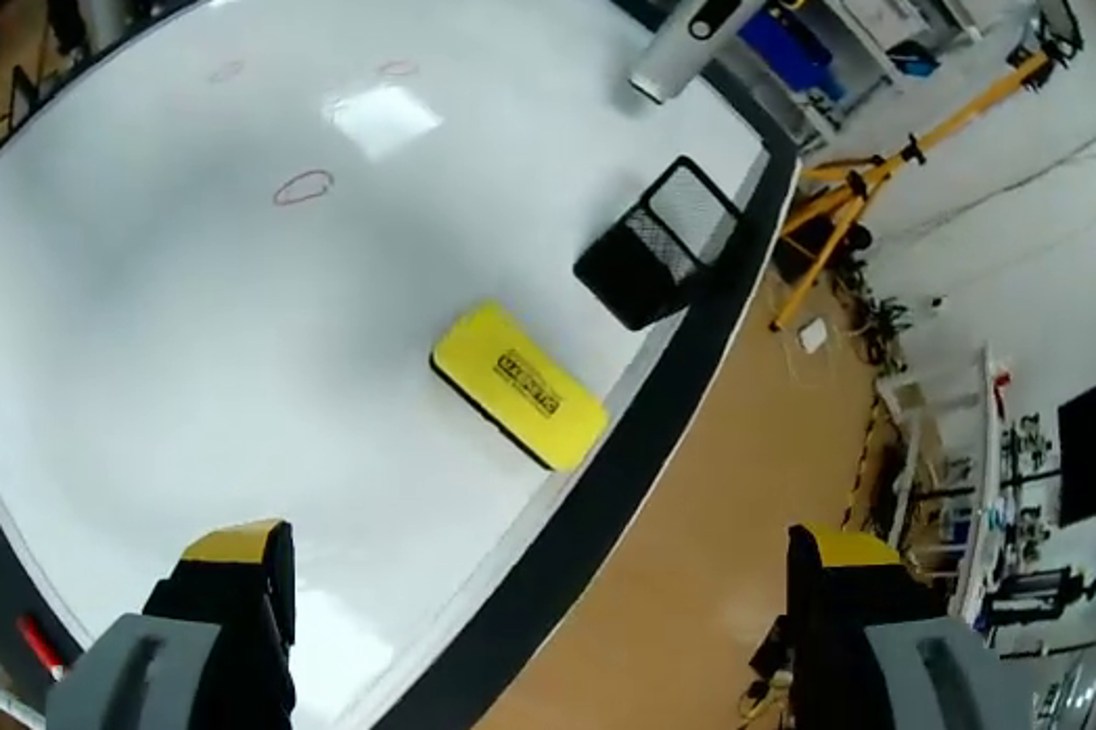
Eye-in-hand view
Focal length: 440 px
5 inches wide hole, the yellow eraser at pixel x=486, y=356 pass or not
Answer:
Yes.
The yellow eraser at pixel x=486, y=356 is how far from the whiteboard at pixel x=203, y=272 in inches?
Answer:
7.6
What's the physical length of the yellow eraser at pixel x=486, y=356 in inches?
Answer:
4.2
